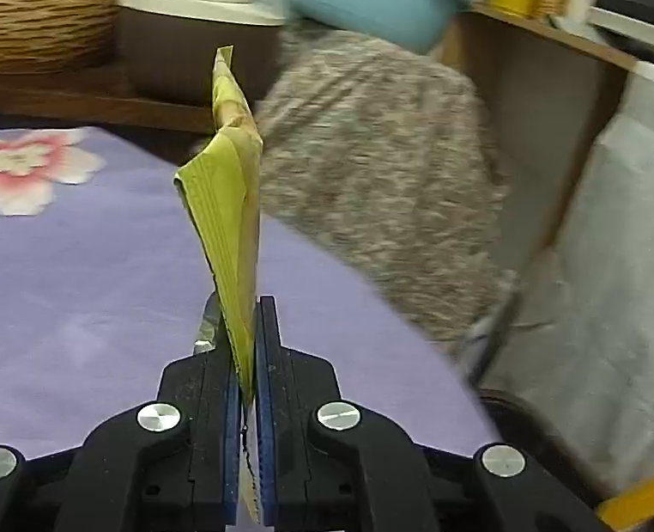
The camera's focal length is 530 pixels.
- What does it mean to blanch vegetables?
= Boil briefly, then cool in ice water
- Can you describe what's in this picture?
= A black two-jawed gripper holds a folded yellow-green leaf-like piece upright over a table with a purple cover, with a mottled beige-brown covered object, a woven basket and a wooden shelf behind it.
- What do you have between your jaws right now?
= A folded yellow-green leaf-like piece
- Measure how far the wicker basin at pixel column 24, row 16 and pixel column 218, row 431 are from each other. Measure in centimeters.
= 75
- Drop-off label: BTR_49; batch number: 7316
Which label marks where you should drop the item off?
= The drop-off label is BTR_49.
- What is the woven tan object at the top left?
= It looks like a wicker basket.
